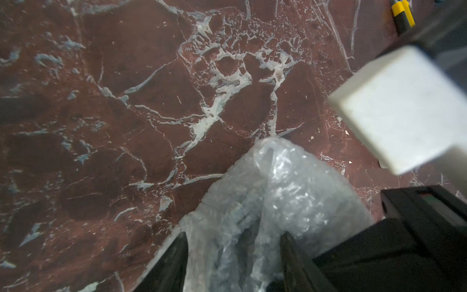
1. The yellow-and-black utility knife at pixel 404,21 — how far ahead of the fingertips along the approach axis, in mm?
~289 millimetres
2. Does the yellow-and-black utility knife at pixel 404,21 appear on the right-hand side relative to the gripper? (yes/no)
Yes
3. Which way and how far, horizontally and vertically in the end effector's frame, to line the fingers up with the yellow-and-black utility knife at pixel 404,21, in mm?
305 millimetres right, 141 millimetres up
